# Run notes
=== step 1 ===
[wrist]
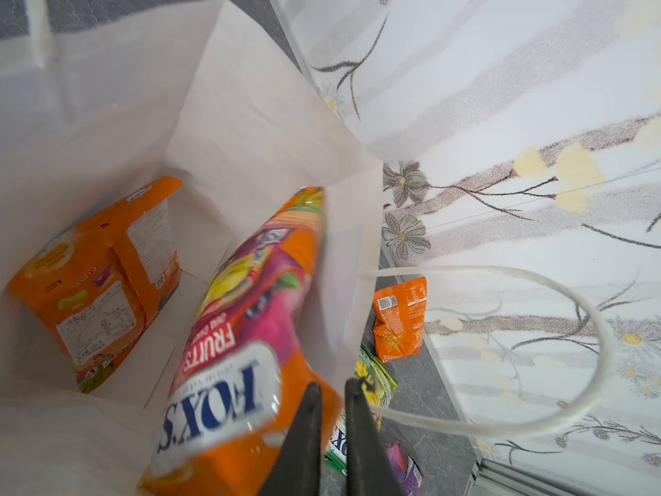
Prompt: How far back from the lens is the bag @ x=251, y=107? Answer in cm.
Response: 15.2 cm

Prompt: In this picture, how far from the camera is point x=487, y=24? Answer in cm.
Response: 33.0 cm

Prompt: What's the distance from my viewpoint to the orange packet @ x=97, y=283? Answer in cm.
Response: 19.4 cm

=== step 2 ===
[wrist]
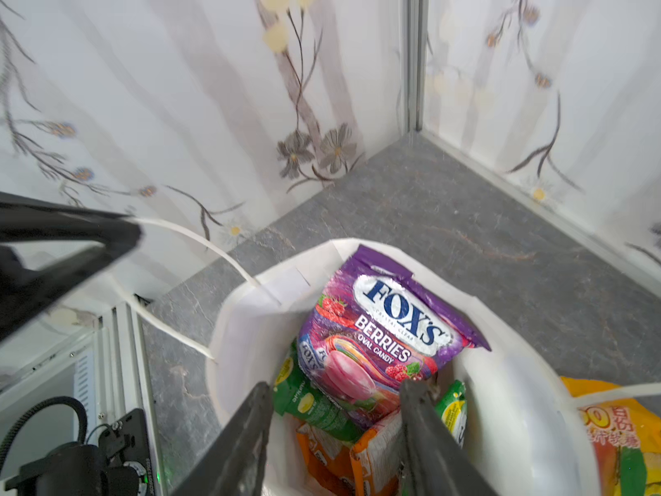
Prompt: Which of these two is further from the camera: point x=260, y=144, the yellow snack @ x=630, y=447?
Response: point x=260, y=144

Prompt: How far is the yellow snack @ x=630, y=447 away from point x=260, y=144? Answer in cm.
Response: 59.6 cm

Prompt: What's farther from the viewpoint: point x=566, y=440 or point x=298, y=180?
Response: point x=298, y=180

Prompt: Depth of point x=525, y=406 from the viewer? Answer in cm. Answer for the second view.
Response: 17.7 cm

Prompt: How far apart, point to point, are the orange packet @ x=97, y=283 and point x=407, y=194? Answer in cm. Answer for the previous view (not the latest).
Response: 43.1 cm

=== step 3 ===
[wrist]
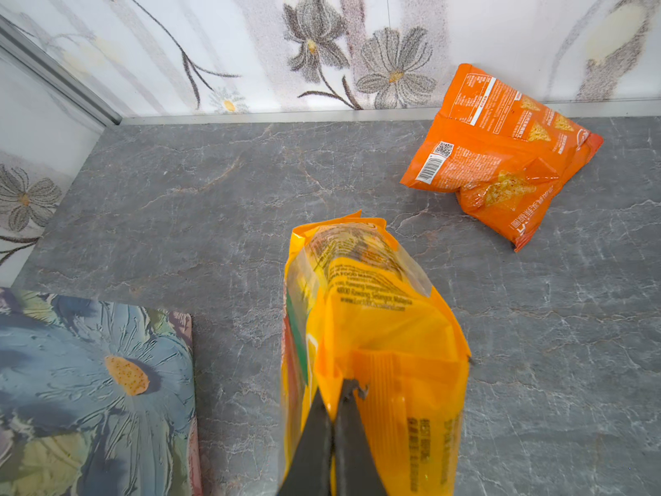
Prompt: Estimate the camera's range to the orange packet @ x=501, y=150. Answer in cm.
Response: 25.6 cm

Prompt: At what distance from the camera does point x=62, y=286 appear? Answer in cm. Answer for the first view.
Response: 17.6 cm

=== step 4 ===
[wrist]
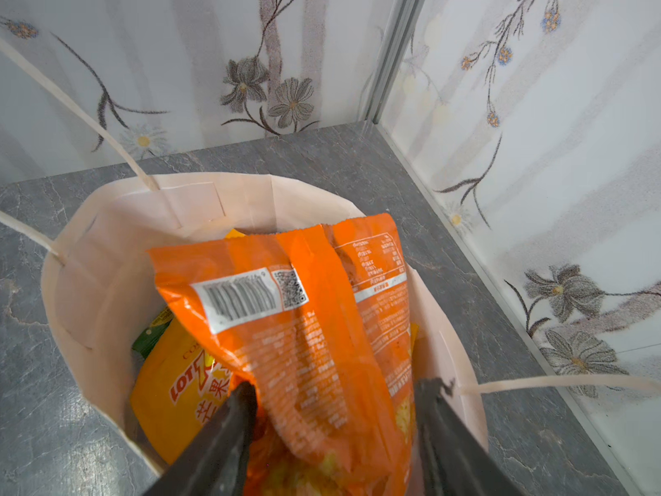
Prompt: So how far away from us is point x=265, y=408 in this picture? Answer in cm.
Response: 8.9 cm

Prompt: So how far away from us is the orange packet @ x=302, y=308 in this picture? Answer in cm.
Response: 11.1 cm

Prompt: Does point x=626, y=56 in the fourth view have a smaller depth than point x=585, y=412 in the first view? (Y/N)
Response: Y

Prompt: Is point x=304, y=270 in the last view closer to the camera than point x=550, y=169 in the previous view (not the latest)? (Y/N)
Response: Y

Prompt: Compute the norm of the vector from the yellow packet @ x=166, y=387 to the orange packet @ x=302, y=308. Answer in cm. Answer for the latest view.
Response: 11.4 cm

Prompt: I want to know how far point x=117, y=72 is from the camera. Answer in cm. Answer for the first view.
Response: 9.5 cm

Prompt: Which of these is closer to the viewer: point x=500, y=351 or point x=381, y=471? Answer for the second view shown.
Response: point x=500, y=351

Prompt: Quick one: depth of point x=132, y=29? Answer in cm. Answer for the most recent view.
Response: 36.2 cm

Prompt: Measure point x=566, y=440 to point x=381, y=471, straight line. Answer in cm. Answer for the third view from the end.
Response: 14.3 cm

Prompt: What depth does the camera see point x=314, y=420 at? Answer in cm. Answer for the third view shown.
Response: 7.9 cm

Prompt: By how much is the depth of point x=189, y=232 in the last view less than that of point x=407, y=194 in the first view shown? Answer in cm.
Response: 29.1 cm

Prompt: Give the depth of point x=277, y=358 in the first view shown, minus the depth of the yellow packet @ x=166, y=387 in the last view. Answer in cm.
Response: -6.1 cm

